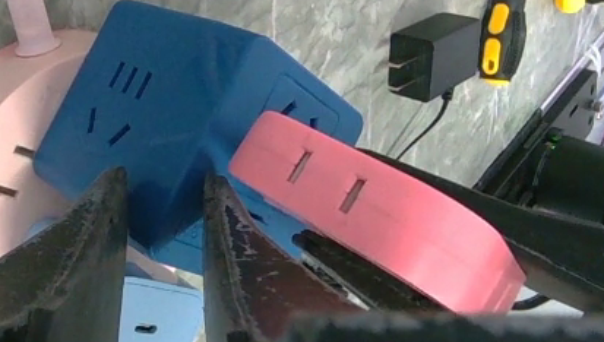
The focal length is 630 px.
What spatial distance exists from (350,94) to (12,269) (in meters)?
0.267

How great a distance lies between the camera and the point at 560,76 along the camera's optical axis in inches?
21.79

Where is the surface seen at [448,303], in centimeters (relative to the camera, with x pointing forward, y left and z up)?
(12.0, -2.5, -2.3)

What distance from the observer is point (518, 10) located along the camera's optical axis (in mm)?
406

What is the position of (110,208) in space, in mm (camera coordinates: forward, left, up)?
(113, 35, -7)

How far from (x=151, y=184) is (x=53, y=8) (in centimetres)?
8.5

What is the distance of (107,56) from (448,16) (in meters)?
0.249

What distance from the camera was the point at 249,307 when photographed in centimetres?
7.5

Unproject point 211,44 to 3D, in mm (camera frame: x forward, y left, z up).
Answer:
(151, 22, 31)

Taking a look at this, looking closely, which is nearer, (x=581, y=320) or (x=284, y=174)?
(x=581, y=320)

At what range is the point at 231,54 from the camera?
0.147 meters

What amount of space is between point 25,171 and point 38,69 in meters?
0.031

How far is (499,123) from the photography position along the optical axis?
490mm

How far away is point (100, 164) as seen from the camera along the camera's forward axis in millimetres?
157

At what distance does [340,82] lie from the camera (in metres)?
0.326

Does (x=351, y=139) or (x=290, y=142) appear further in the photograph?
(x=351, y=139)

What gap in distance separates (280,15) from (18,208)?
0.145 metres

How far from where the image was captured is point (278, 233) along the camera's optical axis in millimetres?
163

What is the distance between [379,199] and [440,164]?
1.093ft

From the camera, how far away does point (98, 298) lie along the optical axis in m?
0.076

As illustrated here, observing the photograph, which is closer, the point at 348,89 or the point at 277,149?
the point at 277,149

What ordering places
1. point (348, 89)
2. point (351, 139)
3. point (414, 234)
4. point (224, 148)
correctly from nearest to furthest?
point (414, 234)
point (224, 148)
point (351, 139)
point (348, 89)

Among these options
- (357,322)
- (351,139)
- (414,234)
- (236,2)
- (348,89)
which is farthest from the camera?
(348,89)
